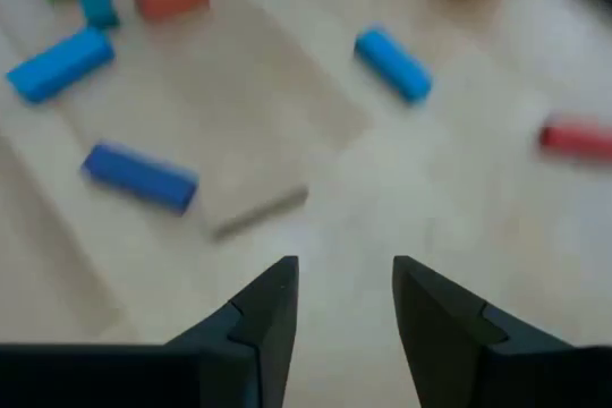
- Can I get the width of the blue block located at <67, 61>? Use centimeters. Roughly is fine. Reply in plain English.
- The real width of the blue block located at <67, 61> is roughly 3 cm.
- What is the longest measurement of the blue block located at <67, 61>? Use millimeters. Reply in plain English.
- From one end to the other, the blue block located at <67, 61> is roughly 76 mm.
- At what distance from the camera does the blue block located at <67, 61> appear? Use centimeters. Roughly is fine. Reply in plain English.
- From the viewpoint of this photo, the blue block located at <67, 61> is 28 cm away.
